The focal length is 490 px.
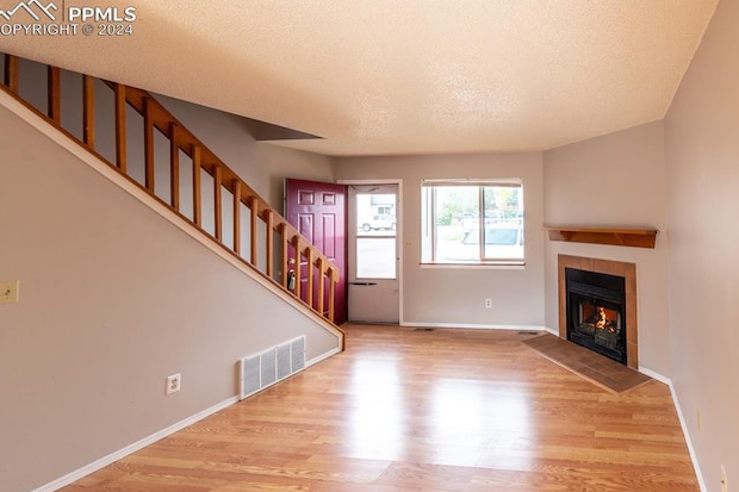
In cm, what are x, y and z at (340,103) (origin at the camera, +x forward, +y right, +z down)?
(360, -21, -105)

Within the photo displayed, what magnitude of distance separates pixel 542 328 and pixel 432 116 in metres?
3.50

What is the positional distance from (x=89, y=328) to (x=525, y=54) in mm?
2789

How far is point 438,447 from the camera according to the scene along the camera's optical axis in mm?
3045

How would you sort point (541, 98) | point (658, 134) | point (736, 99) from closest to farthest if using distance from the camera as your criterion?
point (736, 99)
point (541, 98)
point (658, 134)

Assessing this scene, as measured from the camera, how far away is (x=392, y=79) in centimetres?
295

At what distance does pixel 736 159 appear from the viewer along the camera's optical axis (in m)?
1.71

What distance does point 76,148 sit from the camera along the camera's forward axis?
2645 mm

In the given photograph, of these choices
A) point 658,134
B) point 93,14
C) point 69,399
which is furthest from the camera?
point 658,134

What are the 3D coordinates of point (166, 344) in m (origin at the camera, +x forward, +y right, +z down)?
(3.23, -1.34, 0.65)

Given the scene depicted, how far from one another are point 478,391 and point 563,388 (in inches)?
28.0

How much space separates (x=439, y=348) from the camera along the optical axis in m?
5.49

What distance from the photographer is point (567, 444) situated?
304 cm

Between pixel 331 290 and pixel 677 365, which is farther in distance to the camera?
pixel 331 290

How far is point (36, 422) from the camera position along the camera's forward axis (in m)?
2.47

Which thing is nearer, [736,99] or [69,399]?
[736,99]

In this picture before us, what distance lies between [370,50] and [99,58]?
1406 mm

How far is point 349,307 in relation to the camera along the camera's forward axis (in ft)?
22.7

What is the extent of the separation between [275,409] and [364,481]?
1.28 meters

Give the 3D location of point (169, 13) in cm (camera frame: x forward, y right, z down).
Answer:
(204, -83, -97)

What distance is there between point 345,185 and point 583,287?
10.8 ft

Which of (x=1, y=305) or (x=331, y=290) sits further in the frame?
(x=331, y=290)

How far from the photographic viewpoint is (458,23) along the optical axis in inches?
84.1
